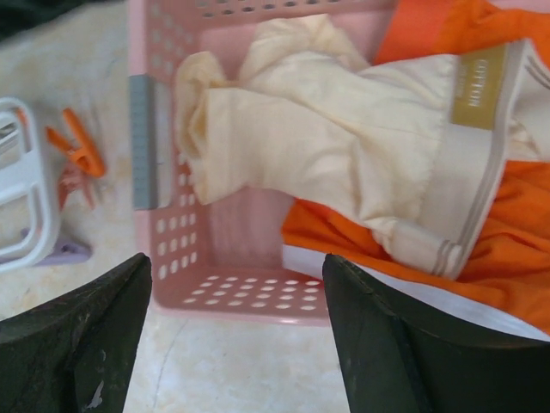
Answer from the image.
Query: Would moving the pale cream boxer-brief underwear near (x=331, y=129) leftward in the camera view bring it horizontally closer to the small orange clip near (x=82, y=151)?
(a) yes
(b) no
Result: a
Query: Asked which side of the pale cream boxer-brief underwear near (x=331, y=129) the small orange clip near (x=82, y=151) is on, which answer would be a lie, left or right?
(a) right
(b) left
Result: a
